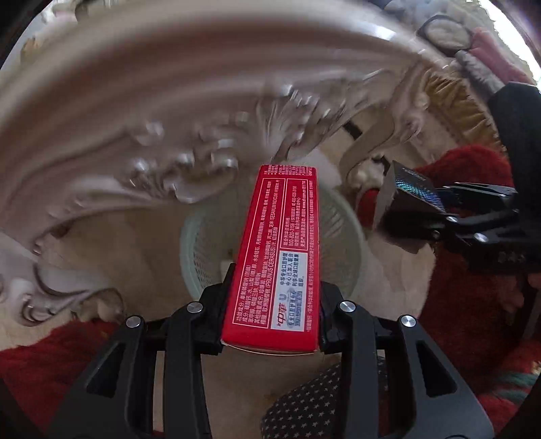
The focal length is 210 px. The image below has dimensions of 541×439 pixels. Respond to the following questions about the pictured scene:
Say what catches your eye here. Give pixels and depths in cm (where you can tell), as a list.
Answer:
- pale green mesh waste basket (345, 232)
- long red toothpaste box (277, 250): 8.5 cm
- black box (409, 195): 9.6 cm

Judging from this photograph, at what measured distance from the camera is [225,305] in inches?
2.98

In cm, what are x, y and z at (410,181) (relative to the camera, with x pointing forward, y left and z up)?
(10.9, -8.9, 2.4)

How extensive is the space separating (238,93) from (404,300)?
2.122ft

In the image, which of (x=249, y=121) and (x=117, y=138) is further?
(x=249, y=121)

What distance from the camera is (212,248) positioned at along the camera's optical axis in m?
0.321

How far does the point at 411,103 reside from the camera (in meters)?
0.280

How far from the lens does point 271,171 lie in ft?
0.384

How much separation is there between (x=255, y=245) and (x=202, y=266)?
0.672ft

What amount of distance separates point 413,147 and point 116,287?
1.287 meters

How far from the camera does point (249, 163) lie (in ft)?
0.669

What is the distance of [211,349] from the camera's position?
0.201 ft

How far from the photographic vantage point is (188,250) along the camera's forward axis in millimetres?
240

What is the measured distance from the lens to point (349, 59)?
141 millimetres

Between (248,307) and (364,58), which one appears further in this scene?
(364,58)

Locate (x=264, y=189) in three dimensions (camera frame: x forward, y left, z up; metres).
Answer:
(0.108, 0.003, 0.016)

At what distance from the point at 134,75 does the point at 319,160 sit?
0.633 m

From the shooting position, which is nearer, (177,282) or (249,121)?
(249,121)
